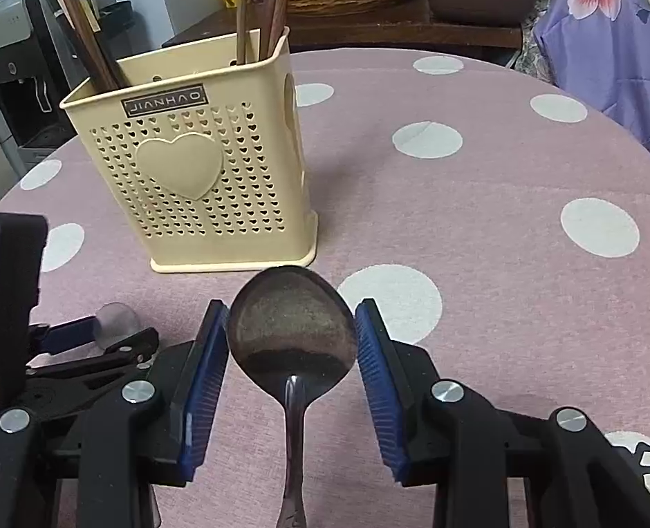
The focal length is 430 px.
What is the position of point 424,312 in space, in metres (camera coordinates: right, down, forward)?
(0.064, 0.032, 0.268)

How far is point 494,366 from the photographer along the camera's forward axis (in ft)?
0.766

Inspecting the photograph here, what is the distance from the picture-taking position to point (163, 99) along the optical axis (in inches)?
8.22

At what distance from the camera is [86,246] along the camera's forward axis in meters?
0.360

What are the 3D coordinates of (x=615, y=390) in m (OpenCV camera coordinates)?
(0.172, 0.081, 0.203)

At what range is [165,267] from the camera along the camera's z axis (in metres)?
0.321

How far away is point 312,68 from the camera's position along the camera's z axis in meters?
0.575

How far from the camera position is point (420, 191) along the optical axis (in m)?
0.350

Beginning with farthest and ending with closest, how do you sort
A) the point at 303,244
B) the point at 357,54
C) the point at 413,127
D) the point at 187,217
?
the point at 357,54 > the point at 413,127 > the point at 303,244 > the point at 187,217

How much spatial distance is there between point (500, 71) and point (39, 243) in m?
0.555

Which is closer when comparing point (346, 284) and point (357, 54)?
point (346, 284)

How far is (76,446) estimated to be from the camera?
65 millimetres

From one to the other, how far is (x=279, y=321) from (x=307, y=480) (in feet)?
0.423

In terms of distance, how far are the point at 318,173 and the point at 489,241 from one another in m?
0.170

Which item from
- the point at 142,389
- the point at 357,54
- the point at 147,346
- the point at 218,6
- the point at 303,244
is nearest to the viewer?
the point at 142,389

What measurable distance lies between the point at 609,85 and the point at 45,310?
846 millimetres

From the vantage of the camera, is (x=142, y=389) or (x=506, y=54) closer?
(x=142, y=389)

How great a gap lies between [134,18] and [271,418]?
1.067 meters

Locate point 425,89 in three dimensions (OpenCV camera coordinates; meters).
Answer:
(0.126, -0.209, 0.478)

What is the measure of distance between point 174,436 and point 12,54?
3.534 feet

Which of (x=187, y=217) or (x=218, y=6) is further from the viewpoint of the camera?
(x=218, y=6)

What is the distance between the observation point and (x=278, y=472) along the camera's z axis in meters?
0.209

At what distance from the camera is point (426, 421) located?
80mm
